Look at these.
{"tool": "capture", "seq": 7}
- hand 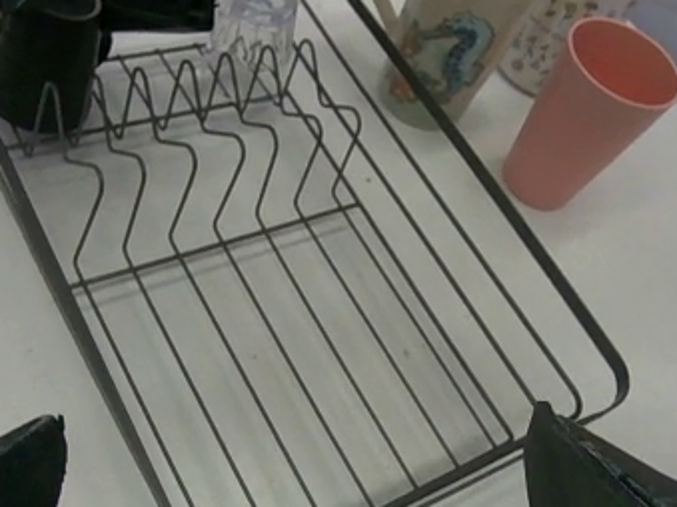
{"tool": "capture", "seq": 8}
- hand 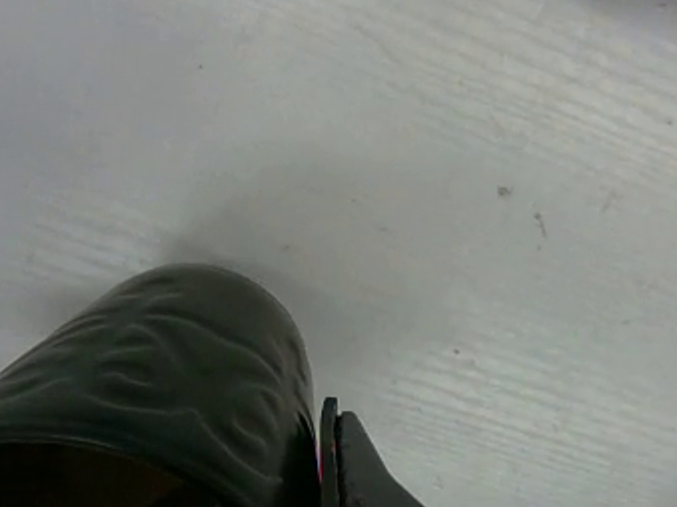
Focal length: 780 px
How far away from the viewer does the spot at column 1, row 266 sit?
The spot at column 1, row 266 sits about 0.197m away.
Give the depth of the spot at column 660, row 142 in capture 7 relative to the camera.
Somewhere near 0.727m.
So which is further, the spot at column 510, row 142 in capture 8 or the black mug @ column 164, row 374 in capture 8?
The spot at column 510, row 142 in capture 8 sits farther back.
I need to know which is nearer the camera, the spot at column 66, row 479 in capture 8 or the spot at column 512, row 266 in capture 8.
I'd say the spot at column 66, row 479 in capture 8.
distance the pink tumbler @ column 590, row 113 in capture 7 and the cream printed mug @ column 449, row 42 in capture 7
Close to 0.111m.
